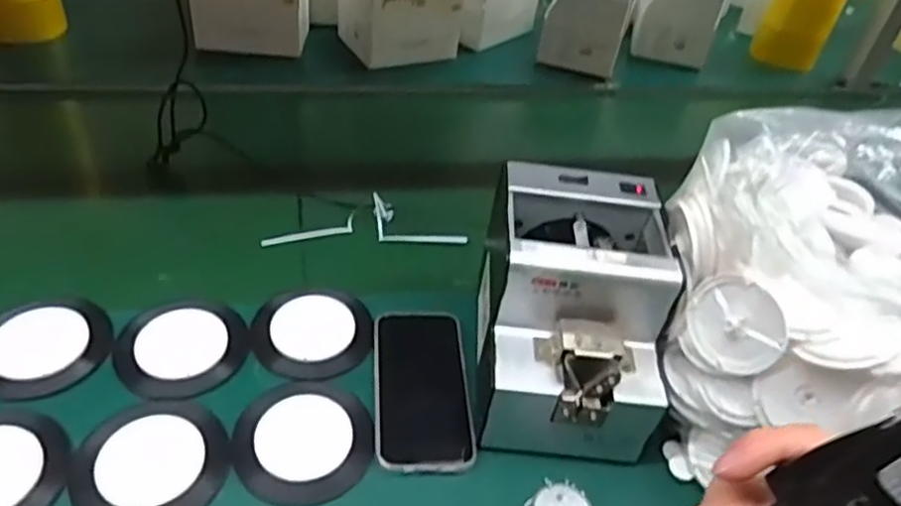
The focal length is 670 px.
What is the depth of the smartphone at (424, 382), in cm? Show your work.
Edge pixels: (423, 313), (425, 472)
Real span across the line of sight ~ 12.7 cm
Apparent span = sqrt((425 - 423)**2 + (472 - 313)**2) = 159 px
Depth = focal length * real span / apparent span = 670 * 12.7 / 159 = 53.5 cm
